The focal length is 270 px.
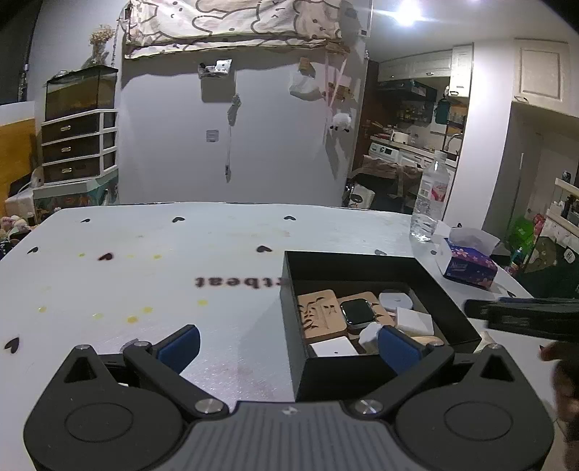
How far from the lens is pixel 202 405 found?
60 millimetres

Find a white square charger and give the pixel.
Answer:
(415, 321)

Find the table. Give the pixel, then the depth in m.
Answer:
(145, 283), 0.355 m

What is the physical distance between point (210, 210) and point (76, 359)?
1.928 feet

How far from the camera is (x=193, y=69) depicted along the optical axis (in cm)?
88.1

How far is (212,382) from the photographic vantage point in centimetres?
23.8

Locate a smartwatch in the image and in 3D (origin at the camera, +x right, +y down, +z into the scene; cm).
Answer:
[357,312], at (8.0, 5.5, 30.4)

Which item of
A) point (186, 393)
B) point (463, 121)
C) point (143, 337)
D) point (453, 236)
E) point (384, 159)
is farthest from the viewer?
point (384, 159)

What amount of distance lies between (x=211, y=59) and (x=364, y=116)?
103.90 inches

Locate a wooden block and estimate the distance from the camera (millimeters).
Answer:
(320,319), 299 millimeters

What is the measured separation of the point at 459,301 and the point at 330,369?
0.33 metres

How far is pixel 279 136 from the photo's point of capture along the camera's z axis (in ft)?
3.68

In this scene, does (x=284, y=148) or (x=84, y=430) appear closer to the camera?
(x=84, y=430)

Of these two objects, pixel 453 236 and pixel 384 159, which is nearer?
pixel 453 236

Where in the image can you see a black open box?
(351, 261)

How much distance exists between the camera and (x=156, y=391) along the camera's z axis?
68 mm

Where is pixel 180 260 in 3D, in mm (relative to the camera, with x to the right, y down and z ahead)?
(-178, -6, 417)

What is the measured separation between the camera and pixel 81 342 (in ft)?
0.78

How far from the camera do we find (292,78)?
0.98m

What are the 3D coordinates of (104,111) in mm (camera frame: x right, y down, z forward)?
(-742, -615, 769)

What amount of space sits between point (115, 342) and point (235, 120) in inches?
42.39

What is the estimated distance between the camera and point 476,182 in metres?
1.51

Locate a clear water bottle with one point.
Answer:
(431, 199)
